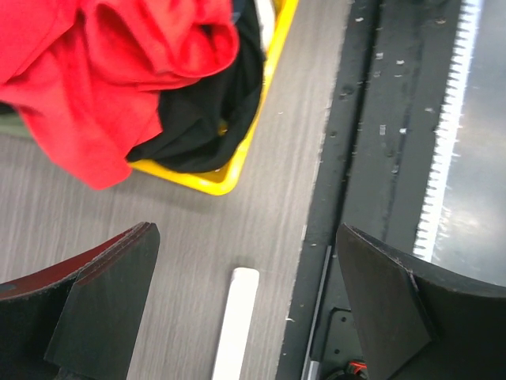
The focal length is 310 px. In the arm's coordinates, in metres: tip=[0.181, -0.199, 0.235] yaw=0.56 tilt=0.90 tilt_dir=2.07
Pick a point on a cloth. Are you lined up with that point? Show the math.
Cloth: pixel (190, 146)
Spot straight below the gripper: (232, 211)
Gap right in the picture ≈ -0.041 m
Gap up in the picture ≈ 0.061 m
Picture right, in the arm's axes = (cos(yaw), sin(yaw)) = (cos(0.56), sin(0.56)) = (0.847, 0.531)
Picture up, in the arm's axes = (-sin(yaw), cos(yaw)) = (-0.531, 0.847)
Move = gap right × picture right + gap up × picture up = -0.041 × (0.847, 0.531) + 0.061 × (-0.531, 0.847) = (-0.067, 0.030) m
Target = tip + move = (0.181, -0.199) + (-0.067, 0.030) = (0.114, -0.169) m
Length of the move = √((-0.067)² + 0.030²) = 0.073 m
Lined up (within 0.02 m)? 0.073 ≥ 0.02, so no
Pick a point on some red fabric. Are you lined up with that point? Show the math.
Red fabric: pixel (87, 65)
Spot straight below the gripper: (232, 211)
Gap right in the picture ≈ -0.108 m
Gap up in the picture ≈ 0.108 m
Picture right, in the arm's axes = (cos(yaw), sin(yaw)) = (cos(0.56), sin(0.56)) = (0.847, 0.531)
Picture up, in the arm's axes = (-sin(yaw), cos(yaw)) = (-0.531, 0.847)
Move = gap right × picture right + gap up × picture up = -0.108 × (0.847, 0.531) + 0.108 × (-0.531, 0.847) = (-0.149, 0.034) m
Target = tip + move = (0.181, -0.199) + (-0.149, 0.034) = (0.032, -0.165) m
Length of the move = √((-0.149)² + 0.034²) = 0.153 m
Lined up (within 0.02 m)? 0.153 ≥ 0.02, so no
